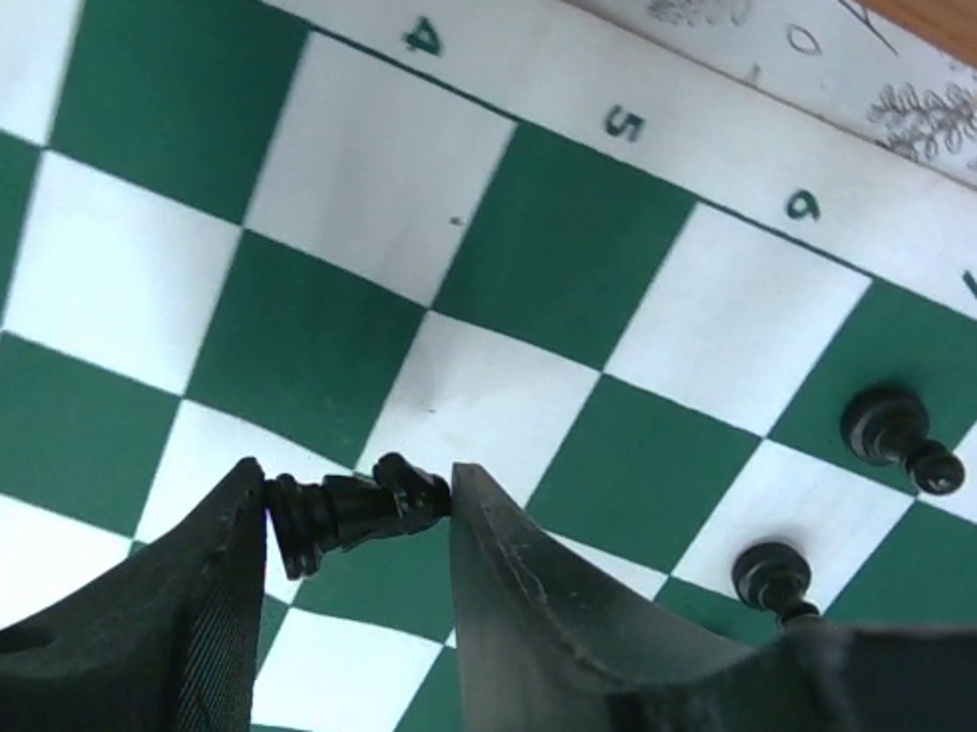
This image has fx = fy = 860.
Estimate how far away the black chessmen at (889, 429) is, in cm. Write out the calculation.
Real span ~ 2.3 cm
Edges: (864, 392), (932, 495)
Apparent span = sqrt((932 - 864)**2 + (495 - 392)**2) = 123 px
Distance from the camera = focal length * real span / apparent span = 860 * 2.3 / 123 = 16.1 cm
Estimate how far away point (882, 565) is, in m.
0.18
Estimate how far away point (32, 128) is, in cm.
14.9
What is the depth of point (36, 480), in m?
0.18
